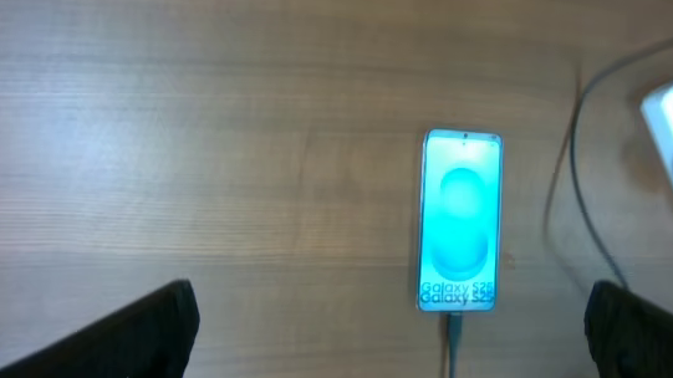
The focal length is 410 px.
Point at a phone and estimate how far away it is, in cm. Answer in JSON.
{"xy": [463, 153], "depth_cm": 34.4}
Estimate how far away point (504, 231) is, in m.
0.357
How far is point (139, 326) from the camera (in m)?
0.074
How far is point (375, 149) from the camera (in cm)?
33.6
